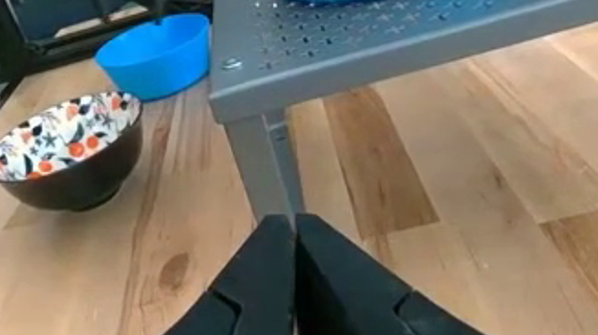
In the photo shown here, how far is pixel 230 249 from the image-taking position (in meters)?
0.357

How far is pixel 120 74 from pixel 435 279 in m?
0.375

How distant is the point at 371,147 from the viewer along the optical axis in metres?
0.414

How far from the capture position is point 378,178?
0.384m

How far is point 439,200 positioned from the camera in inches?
13.87

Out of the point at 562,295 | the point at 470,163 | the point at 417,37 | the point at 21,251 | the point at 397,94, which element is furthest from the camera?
the point at 397,94

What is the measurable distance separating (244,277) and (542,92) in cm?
39.0

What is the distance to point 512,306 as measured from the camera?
0.919ft

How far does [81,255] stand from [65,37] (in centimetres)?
48.7

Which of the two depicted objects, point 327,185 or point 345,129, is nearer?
point 327,185

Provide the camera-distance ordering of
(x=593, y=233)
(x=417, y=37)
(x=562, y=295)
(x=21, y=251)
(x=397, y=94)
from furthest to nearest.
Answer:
1. (x=397, y=94)
2. (x=21, y=251)
3. (x=593, y=233)
4. (x=562, y=295)
5. (x=417, y=37)

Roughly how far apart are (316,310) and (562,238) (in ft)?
0.845

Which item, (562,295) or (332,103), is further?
(332,103)

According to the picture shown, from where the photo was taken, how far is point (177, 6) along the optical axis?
2.376ft

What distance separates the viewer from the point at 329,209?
368 mm

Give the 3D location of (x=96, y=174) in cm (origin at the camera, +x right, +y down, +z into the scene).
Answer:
(-13.8, 0.5, 39.4)

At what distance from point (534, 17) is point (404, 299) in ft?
0.551

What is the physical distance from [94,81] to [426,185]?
44.6cm

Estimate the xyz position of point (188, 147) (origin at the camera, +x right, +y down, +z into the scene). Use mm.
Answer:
(-91, -16, 476)

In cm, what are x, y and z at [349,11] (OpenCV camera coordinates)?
(2.0, -6.5, 24.9)

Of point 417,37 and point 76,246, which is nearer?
point 417,37

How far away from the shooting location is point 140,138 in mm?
429

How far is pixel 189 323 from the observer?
0.065 metres
